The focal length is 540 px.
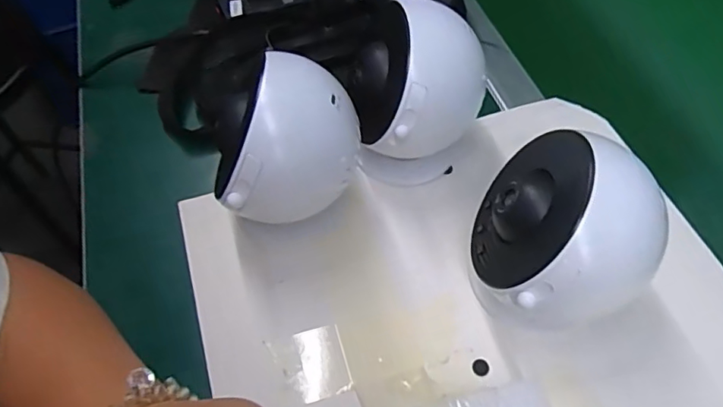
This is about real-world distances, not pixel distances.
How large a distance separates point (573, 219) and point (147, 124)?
36.4 centimetres

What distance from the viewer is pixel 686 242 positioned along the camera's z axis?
1.168ft

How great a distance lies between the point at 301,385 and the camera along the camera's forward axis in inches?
13.05

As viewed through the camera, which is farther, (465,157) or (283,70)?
(465,157)

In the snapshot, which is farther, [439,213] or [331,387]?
[439,213]

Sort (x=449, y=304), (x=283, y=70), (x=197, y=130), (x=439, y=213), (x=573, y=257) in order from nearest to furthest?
(x=573, y=257)
(x=283, y=70)
(x=449, y=304)
(x=439, y=213)
(x=197, y=130)

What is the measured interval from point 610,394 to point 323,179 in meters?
0.217

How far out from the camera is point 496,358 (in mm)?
339

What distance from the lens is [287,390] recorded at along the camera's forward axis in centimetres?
33.0

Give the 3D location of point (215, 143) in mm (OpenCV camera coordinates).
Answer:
(-120, -49, 443)

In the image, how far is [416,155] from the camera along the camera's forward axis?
0.391 m

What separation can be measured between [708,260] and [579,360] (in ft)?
0.372

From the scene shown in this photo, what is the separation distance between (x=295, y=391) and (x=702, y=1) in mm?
905

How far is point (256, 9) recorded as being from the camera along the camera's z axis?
49.4 centimetres

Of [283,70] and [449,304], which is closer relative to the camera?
[283,70]

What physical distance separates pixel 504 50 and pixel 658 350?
289 millimetres

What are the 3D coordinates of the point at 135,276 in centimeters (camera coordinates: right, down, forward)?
(-17.2, 5.5, 41.3)

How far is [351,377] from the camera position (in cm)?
33.2

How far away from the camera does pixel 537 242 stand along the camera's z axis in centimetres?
28.1

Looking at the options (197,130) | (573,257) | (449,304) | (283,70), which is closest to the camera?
(573,257)

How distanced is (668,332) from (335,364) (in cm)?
21.1

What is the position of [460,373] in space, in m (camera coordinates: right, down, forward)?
(0.062, 0.106, 0.334)

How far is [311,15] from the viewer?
487 millimetres
